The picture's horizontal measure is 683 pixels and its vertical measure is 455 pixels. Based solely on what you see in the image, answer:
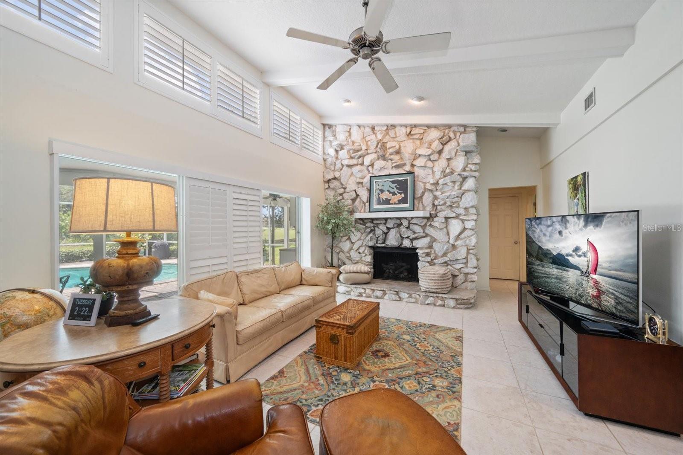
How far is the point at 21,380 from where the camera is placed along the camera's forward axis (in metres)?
1.03

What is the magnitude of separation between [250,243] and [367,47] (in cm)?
270

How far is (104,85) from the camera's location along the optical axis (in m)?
2.10

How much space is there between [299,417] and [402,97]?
421 cm

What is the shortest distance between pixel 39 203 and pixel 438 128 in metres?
5.17

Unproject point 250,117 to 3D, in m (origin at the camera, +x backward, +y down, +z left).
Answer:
(-3.60, -1.49, 1.23)

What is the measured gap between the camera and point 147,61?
2410 millimetres

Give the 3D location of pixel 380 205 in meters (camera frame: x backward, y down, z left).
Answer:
(-5.20, -0.43, -0.76)

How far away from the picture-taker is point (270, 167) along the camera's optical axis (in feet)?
13.1

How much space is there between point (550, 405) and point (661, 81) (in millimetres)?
2602

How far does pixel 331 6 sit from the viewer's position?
7.89 feet

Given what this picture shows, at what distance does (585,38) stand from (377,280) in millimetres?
4369

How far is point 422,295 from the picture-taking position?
4.43 m

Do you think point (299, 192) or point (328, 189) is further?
point (328, 189)

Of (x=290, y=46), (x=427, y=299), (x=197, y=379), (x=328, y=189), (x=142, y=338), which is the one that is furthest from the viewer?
(x=328, y=189)

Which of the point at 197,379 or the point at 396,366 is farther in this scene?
the point at 396,366

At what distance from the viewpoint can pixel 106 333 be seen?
1317mm

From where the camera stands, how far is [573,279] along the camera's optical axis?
8.07 feet

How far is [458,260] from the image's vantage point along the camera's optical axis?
15.6 feet

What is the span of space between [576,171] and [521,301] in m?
1.94

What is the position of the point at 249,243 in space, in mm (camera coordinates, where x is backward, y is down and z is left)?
(-3664, 219, 1267)

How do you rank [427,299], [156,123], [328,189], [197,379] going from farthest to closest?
[328,189] → [427,299] → [156,123] → [197,379]
